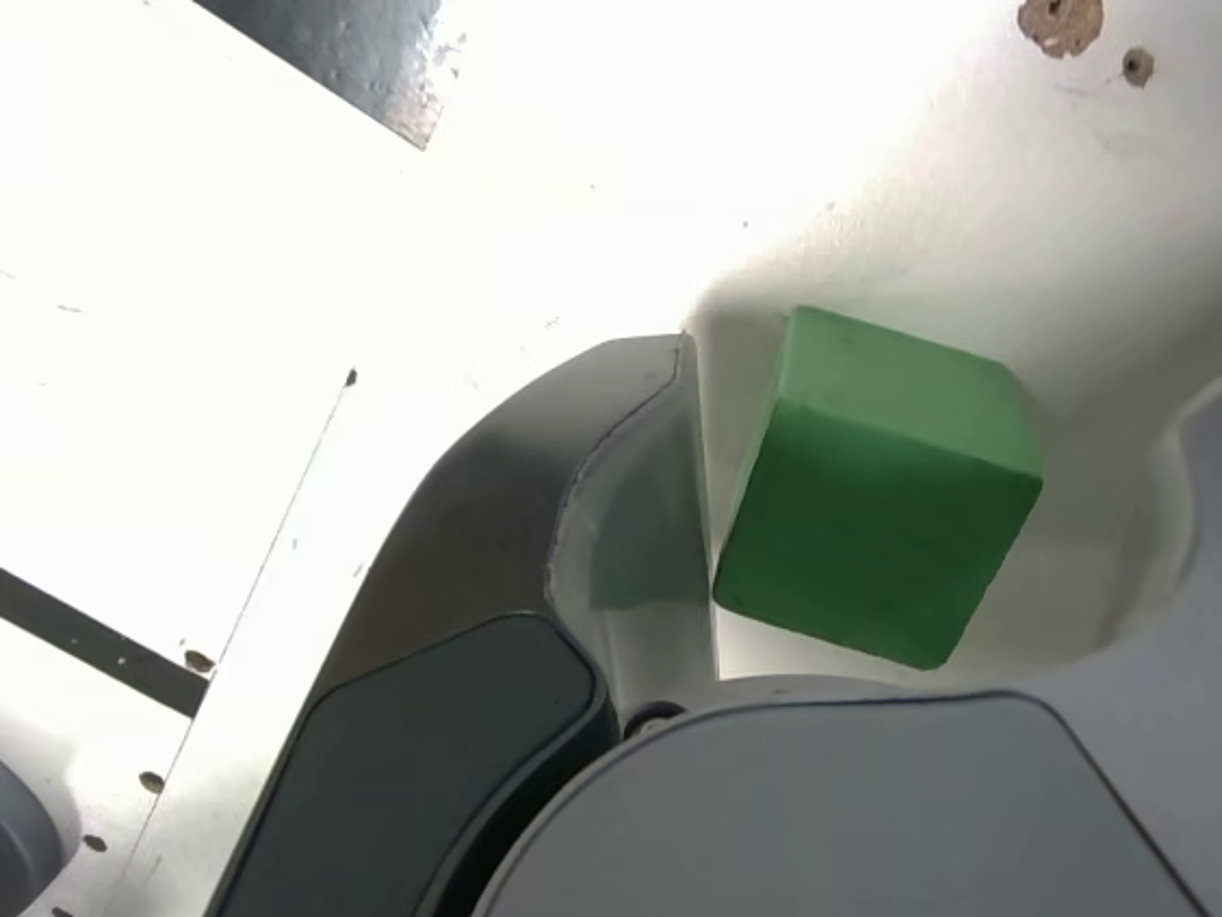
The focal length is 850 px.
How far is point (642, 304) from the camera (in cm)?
15.9
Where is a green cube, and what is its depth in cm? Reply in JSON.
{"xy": [880, 486], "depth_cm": 12.0}
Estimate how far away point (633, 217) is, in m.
0.15
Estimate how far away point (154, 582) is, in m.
0.22
